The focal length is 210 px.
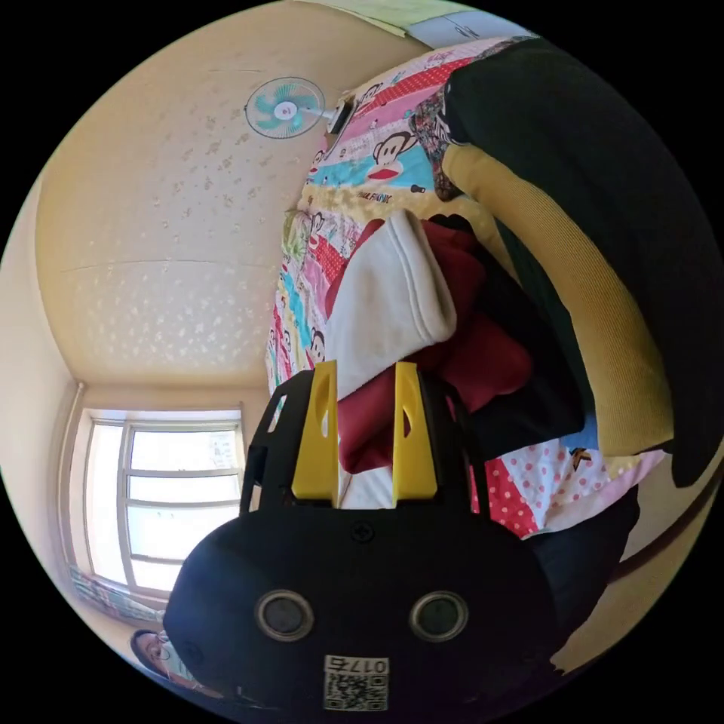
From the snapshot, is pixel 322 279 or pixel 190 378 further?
pixel 190 378

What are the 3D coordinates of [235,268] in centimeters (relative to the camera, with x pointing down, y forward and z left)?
(-70.9, 125.1, 89.4)

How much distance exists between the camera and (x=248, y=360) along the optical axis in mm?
1895

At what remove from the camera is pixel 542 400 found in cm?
13.4

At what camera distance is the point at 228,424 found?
1.91 m

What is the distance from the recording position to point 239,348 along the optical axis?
176.2 cm

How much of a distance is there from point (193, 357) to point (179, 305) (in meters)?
0.57

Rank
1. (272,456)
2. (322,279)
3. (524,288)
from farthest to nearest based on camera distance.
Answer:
(322,279), (524,288), (272,456)

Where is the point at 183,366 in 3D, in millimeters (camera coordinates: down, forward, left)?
(-16, 1636, 1741)

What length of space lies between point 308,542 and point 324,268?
786 mm

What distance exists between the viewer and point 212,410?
5.820 ft

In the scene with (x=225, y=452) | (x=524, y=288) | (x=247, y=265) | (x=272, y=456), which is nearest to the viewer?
(x=272, y=456)

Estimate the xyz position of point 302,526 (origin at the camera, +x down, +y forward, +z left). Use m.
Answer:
(0.041, 0.044, 0.015)

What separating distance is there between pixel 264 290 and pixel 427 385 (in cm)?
168.3

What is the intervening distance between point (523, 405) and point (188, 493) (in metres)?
2.36

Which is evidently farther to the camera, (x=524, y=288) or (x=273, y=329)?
(x=273, y=329)

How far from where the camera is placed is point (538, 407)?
5.42 inches

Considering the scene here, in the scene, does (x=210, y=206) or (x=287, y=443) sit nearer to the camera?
(x=287, y=443)

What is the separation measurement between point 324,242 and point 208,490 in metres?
2.16

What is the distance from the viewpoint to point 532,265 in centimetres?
14.7

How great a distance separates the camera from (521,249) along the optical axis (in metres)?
0.15

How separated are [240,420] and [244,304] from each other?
3.674 ft

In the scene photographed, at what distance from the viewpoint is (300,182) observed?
97.5 centimetres
